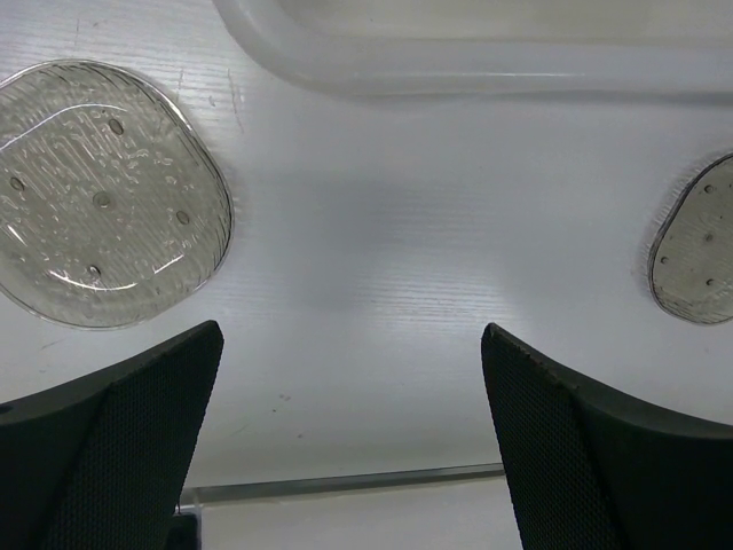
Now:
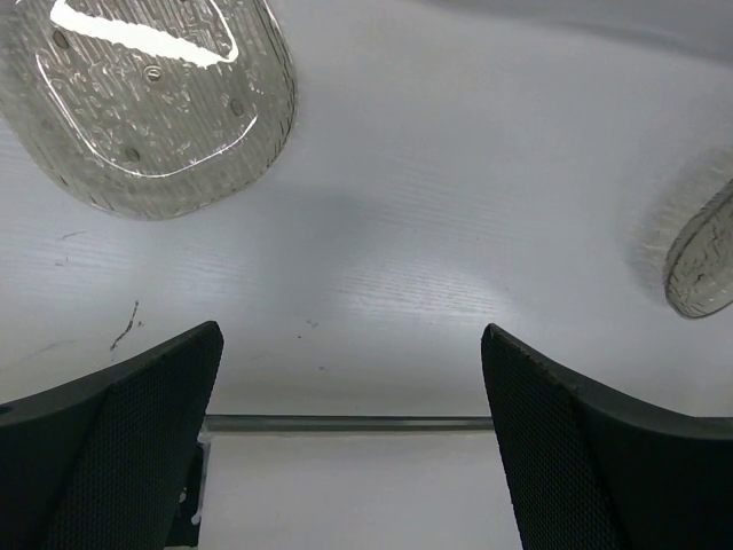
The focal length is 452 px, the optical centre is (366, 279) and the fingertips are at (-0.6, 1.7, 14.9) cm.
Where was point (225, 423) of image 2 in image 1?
[214, 494]
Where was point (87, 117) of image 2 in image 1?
[48, 245]
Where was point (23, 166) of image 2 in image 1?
out of view
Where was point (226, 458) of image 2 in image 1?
[218, 527]
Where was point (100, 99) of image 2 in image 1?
[57, 228]
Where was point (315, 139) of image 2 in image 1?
[260, 234]
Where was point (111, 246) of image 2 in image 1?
[86, 352]
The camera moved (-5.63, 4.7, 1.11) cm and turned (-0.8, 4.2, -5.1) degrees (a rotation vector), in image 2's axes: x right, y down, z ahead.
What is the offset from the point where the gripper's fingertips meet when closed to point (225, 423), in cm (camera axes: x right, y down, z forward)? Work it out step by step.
Match in image 1: (214, 494)
Lens distortion: small
Without the rotation = (214, 494) rotated by (0.8, -4.2, 5.1) degrees = (158, 476)
Shift in x = 158 - 225 = -67 px
Pixels from centre = 158 - 366 = -208 px
Depth = (focal length · move right - pixels from centre · move ahead) / shift = (452 · (-5.63) - (-208) · 1.11) / (-67) = (-2544.76 - (-230.88)) / (-67) = -2313.88 / (-67) = 34.5 cm
Right of the camera ≈ -10.9 cm
Down from the camera ≈ 11.1 cm
From the fingertips = (right, down, depth) - fingertips = (-10.9, 11.1, 34.5) - (-0.6, 1.7, 14.9) = (-10.3, 9.4, 19.6) cm
Between the fingers? no
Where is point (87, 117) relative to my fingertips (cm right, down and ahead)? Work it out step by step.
Match in image 1: (48, 245)
Lens distortion: small
Without the rotation = (48, 245) rotated by (0.8, -4.2, 5.1) degrees = (0, 205)
Shift in y = 205 - 117 = 88 px
Pixels from centre = 205 - 279 = -74 px
Depth = (focal length · move down - pixels from centre · move ahead) / shift = (452 · 4.7 - (-74) · 1.11) / 88 = (2124.4 - (-82.14)) / 88 = 2206.54 / 88 = 25.1 cm
Right of the camera ≈ -15.7 cm
Down from the camera ≈ -9.1 cm
From the fingertips = (right, down, depth) - fingertips = (-15.7, -9.1, 25.1) - (-0.6, 1.7, 14.9) = (-15.1, -10.8, 10.2) cm
Between the fingers? no
